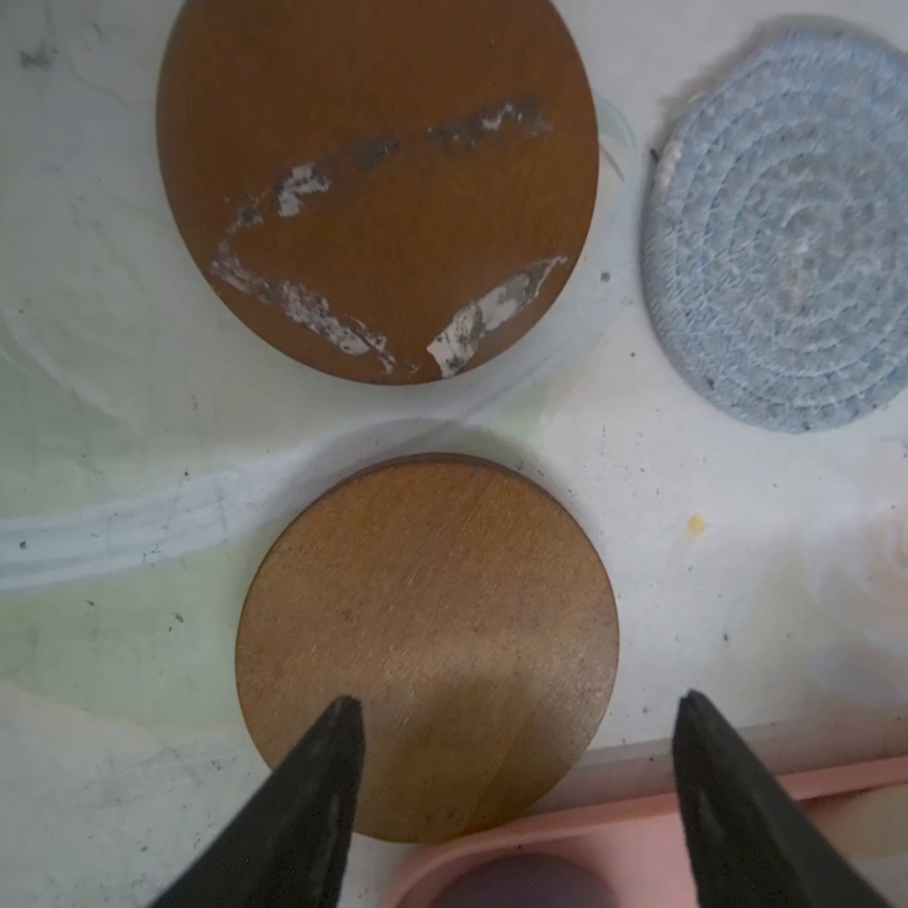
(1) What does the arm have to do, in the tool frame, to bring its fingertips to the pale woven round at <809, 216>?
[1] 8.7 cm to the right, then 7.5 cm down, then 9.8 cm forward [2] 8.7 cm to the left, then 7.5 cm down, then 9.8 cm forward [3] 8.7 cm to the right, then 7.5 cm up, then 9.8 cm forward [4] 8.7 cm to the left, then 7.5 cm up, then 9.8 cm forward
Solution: [3] 8.7 cm to the right, then 7.5 cm up, then 9.8 cm forward
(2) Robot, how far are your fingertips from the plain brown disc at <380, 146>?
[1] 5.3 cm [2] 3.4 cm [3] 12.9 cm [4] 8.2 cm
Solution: [3] 12.9 cm
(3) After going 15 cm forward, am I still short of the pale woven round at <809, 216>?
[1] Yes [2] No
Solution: [2] No
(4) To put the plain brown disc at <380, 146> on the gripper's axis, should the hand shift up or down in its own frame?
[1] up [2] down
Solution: [1] up
